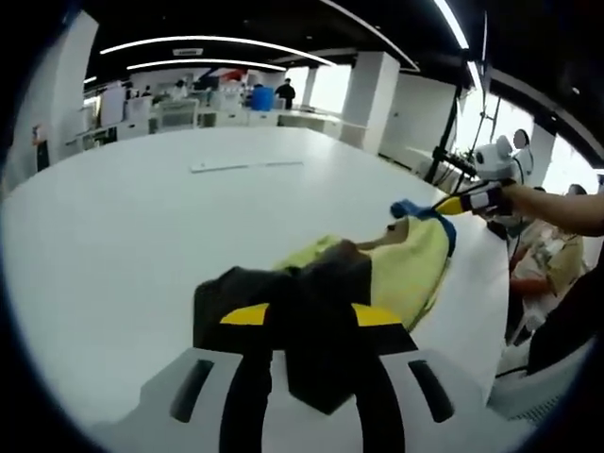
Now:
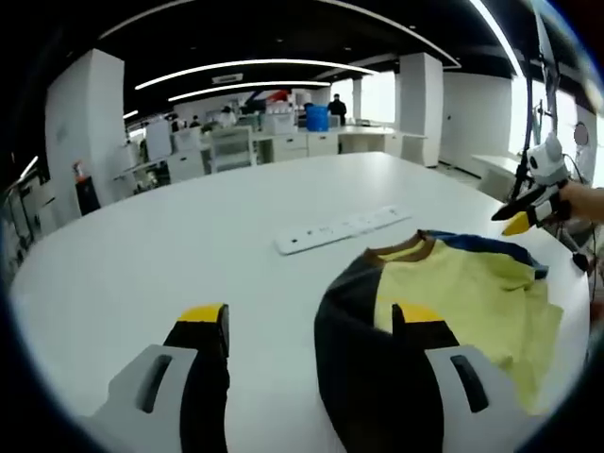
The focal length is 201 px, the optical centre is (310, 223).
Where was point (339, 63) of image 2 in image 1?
[298, 50]
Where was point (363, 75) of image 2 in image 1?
[320, 64]
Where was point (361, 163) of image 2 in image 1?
[284, 133]
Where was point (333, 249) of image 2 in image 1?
[229, 171]
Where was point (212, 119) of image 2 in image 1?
[165, 92]
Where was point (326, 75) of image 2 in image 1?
[283, 60]
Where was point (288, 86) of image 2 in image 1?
[244, 66]
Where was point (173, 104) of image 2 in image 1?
[130, 72]
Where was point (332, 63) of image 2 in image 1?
[292, 49]
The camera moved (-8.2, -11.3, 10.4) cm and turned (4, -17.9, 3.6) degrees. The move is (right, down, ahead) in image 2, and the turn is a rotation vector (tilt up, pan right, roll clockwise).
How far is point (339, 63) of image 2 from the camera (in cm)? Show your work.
Match in image 1: (298, 50)
Lens distortion: too large to triangulate
Depth ≈ 389.5 cm
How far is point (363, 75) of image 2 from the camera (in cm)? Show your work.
Match in image 1: (320, 64)
Lens distortion: too large to triangulate
Depth ≈ 445.1 cm
